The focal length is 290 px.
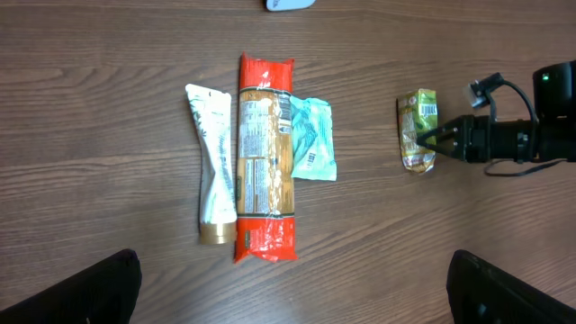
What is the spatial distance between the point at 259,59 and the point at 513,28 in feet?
2.032

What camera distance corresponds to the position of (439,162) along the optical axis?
1.795ft

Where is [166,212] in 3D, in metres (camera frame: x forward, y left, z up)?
(0.398, 0.168, -0.068)

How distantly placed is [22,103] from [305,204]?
40.0 cm

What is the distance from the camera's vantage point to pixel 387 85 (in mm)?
534

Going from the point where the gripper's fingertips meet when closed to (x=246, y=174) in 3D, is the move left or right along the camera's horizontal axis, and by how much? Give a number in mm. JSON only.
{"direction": "left", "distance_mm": 59}

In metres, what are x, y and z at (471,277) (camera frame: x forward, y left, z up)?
(0.080, -0.050, -0.032)

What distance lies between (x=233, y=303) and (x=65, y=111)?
1.124 ft

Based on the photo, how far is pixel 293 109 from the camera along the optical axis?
442mm

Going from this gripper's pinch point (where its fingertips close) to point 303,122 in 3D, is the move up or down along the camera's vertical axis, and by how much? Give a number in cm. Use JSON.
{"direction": "up", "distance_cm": 9.4}

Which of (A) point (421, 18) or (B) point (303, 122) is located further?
(A) point (421, 18)

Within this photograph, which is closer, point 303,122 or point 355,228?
point 303,122

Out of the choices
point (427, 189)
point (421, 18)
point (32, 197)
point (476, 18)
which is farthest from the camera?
point (476, 18)

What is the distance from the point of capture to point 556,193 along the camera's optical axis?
24.84 inches

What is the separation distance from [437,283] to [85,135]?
602 mm

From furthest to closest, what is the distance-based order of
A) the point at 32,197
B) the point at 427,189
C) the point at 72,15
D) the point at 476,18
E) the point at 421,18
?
the point at 476,18 > the point at 421,18 > the point at 427,189 > the point at 72,15 > the point at 32,197

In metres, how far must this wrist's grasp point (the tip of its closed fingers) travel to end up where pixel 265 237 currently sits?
0.313

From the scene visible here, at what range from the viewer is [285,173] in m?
0.422

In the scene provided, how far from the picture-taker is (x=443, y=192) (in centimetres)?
54.1

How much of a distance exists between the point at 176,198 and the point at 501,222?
0.606m

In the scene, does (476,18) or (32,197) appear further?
(476,18)

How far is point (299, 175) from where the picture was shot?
43.8 centimetres

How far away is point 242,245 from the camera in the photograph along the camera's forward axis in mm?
396

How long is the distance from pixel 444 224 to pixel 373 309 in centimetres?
20.2

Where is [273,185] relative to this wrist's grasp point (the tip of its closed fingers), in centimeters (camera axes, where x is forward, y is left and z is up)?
(31.3, 2.1, 0.2)

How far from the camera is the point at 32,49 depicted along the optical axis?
1.231 ft

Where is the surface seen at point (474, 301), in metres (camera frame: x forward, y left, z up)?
(0.077, -0.049, -0.037)
